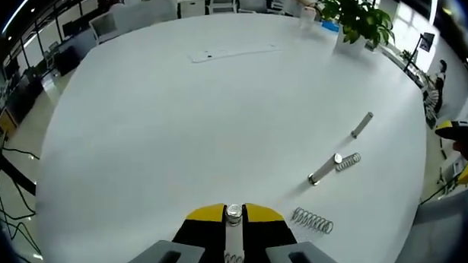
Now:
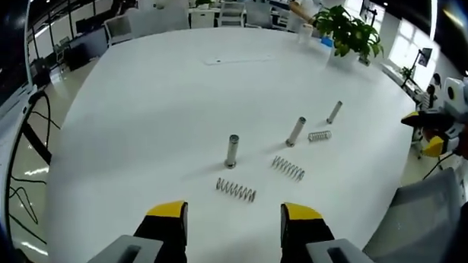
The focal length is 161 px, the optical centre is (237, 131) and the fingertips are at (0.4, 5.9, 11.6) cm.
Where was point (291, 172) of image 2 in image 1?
[317, 225]
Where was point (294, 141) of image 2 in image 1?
[320, 179]
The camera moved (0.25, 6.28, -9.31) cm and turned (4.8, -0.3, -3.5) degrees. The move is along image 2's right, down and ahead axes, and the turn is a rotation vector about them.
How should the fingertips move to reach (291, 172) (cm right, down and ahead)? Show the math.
In image 1: (317, 225)
Lens distortion: too large to triangulate
Estimated depth ≈ 23.1 cm
Right of the camera ≈ 8.4 cm
Down from the camera ≈ 6.3 cm
From the fingertips = (right, down, depth) - fingertips = (8.4, 6.3, 23.1) - (0.4, 5.9, 11.6) = (8.0, 0.4, 11.5) cm
Between the fingers? no
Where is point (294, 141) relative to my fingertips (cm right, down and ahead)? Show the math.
In image 1: (320, 179)
Lens distortion: too large to triangulate
Estimated depth ≈ 26.4 cm
Right of the camera ≈ 9.9 cm
Down from the camera ≈ 1.8 cm
From the fingertips = (right, down, depth) - fingertips = (9.9, 1.8, 26.4) - (0.4, 5.9, 11.6) = (9.5, -4.1, 14.8) cm
Between the fingers? no
